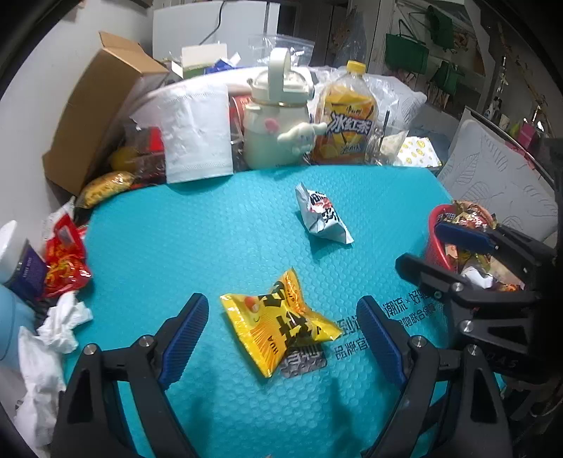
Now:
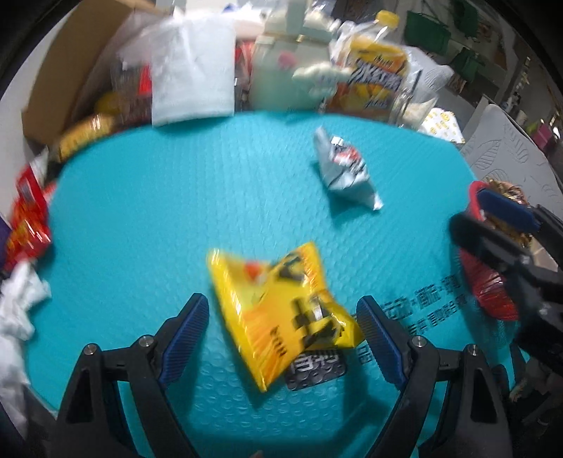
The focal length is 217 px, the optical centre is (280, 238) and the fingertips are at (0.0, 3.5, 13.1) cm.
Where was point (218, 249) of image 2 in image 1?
[229, 283]
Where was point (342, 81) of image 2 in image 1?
[320, 134]
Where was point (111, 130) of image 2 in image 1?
[131, 184]
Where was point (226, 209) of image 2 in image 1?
[233, 253]
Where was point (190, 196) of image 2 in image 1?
[204, 244]
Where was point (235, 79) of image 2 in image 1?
[232, 139]
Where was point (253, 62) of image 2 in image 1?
[245, 125]
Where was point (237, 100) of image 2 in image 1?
[234, 156]
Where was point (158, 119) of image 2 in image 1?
[172, 179]
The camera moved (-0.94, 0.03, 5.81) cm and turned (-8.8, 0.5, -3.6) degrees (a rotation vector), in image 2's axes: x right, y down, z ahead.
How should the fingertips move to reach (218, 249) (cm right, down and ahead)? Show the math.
In image 1: (229, 283)
Lens distortion: small
With the camera's turn undone = (229, 283) rotated by (8.8, -0.5, 3.6) degrees = (226, 246)
Shift in x = 226 - 218 = 8 px, too small to triangulate
Depth ≈ 13.6 cm
Right of the camera = (x - centre x) * depth / focal length = (218 - 280) * 13.6 / 217 = -3.9 cm
Down from the camera = (y - centre y) * depth / focal length = (249 - 238) * 13.6 / 217 = 0.7 cm
From the fingertips = (right, down, depth) - fingertips = (-3.9, 0.7, 13.6) - (0.0, 3.5, 13.1) = (-3.9, -2.8, 0.5) cm
Would the fingertips close on that exact spot? no
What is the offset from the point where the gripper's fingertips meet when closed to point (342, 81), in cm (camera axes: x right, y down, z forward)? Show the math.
In image 1: (320, 134)
Lens distortion: too large to triangulate
Depth ≈ 20.7 cm
Right of the camera ≈ 7.6 cm
Down from the camera ≈ -19.3 cm
From the fingertips = (right, down, depth) - fingertips = (7.6, -19.3, 20.7) - (0.0, 3.5, 13.1) = (7.6, -22.8, 7.6) cm
Would the fingertips close on that exact spot? no
